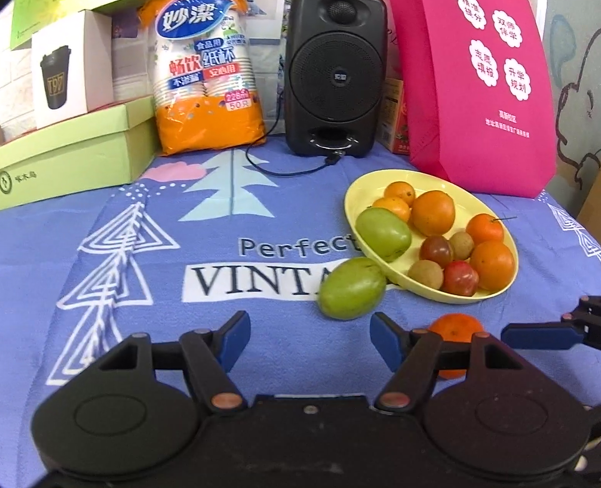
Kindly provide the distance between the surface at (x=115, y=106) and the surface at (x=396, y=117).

around 14.2 inches

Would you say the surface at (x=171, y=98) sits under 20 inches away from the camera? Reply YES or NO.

YES

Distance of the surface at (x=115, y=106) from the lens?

around 9.3 inches

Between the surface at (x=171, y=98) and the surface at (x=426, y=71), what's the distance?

around 12.4 inches

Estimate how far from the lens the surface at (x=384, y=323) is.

around 4.8 inches

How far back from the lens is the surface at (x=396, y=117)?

around 14.4 inches

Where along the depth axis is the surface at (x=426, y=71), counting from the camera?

around 10.8 inches

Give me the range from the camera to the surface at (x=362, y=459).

around 1.6 inches

